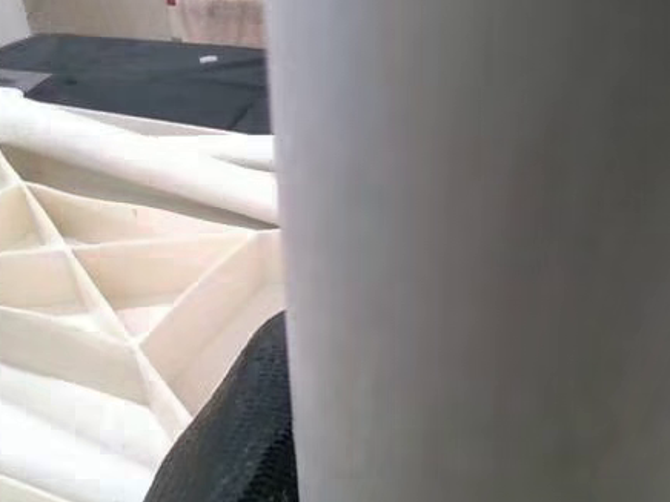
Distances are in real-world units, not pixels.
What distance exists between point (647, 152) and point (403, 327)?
2.2cm

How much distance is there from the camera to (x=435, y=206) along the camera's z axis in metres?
0.04

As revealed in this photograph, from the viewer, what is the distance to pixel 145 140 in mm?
388

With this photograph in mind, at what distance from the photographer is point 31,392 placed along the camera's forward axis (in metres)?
0.25

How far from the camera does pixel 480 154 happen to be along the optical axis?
4.3 centimetres

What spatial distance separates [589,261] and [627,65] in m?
0.01

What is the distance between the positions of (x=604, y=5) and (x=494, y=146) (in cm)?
1.1

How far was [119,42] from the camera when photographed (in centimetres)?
86.3

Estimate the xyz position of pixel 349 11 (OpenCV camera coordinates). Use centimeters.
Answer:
(0.1, -1.6, 4.1)

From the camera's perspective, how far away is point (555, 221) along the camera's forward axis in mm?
44

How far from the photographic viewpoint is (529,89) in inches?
1.59

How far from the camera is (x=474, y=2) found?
0.129 ft

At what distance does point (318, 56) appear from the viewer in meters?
0.04

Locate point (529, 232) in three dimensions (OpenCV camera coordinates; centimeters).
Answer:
(1.4, -0.1, 4.4)

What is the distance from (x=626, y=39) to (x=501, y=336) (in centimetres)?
2.3

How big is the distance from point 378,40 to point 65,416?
228 mm

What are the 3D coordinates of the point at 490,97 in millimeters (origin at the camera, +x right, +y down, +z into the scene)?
(11, -10, 41)
